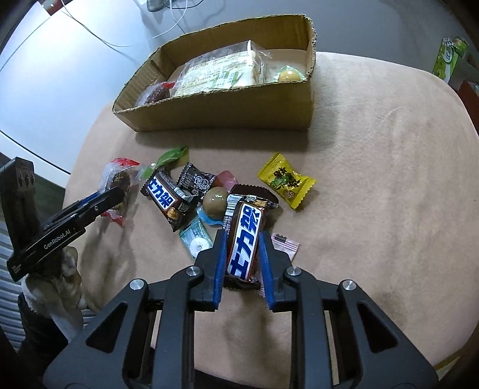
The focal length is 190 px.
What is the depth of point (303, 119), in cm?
14.8
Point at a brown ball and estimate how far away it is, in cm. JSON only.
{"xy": [215, 197], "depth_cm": 15.1}
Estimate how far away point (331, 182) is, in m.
0.140
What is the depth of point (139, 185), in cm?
20.5
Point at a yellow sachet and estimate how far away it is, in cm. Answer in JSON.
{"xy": [292, 185], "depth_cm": 14.0}
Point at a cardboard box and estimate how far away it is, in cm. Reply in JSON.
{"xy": [285, 106], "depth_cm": 13.4}
